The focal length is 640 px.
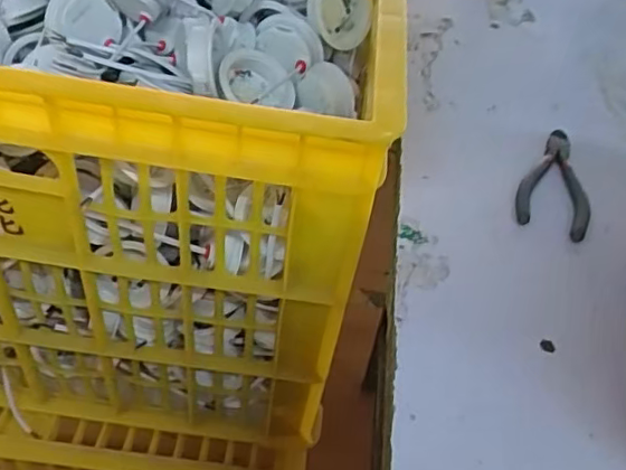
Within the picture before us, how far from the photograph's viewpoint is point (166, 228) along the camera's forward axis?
0.529 m

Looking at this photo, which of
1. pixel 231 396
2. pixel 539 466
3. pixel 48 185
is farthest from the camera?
pixel 231 396

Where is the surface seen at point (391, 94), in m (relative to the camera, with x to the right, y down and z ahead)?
(0.052, -0.092, 0.423)

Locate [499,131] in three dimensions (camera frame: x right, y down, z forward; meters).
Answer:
(0.153, -0.085, 0.528)

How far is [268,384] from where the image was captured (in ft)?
2.160

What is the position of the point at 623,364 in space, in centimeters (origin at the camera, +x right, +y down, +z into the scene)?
(17.9, 7.5, 37.1)

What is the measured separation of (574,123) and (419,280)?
25.5cm

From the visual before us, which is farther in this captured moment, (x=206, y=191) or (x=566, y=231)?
(x=206, y=191)

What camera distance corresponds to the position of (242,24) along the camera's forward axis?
627 millimetres

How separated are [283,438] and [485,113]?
0.409 m

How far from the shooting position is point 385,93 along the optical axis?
1.393 feet

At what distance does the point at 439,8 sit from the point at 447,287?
390mm

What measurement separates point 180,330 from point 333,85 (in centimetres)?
27.7

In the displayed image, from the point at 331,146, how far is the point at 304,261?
4.35 inches

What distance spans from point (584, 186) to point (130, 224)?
0.350 m

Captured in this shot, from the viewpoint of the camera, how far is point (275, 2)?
634mm

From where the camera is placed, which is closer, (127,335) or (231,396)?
(127,335)

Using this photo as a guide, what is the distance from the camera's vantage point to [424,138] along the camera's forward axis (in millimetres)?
519

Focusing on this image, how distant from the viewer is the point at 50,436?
0.707 metres

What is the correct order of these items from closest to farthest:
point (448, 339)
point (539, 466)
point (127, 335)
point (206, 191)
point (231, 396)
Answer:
1. point (539, 466)
2. point (448, 339)
3. point (206, 191)
4. point (127, 335)
5. point (231, 396)

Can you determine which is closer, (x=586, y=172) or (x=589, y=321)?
(x=589, y=321)

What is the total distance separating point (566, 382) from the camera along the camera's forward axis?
1.187ft

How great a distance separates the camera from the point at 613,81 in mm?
617
